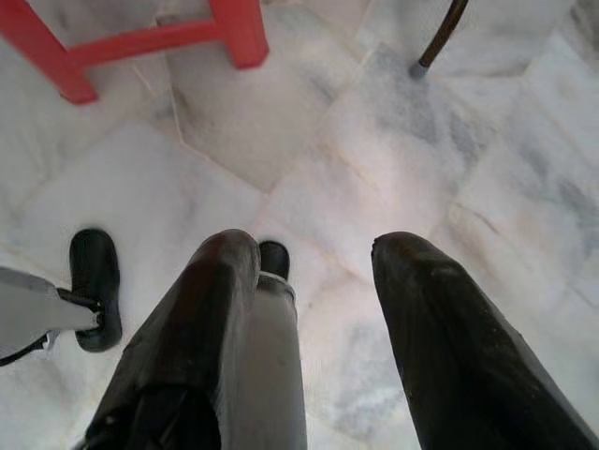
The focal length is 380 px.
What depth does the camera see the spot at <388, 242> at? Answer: roughly 9 centimetres
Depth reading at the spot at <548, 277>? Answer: roughly 69 centimetres
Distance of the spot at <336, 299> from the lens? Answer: roughly 65 centimetres
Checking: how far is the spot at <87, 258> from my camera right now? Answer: roughly 59 centimetres
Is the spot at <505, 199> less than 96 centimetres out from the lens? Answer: yes
